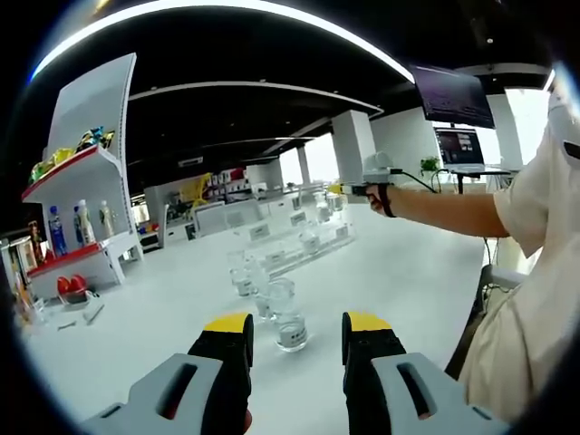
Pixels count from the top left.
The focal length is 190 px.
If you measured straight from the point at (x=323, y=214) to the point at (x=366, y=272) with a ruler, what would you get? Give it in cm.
25.1 cm

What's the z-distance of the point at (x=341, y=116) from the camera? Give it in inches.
166.5 in

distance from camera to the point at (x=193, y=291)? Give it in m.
0.403 m

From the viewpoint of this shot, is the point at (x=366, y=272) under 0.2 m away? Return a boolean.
false

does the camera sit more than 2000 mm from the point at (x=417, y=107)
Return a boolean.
true

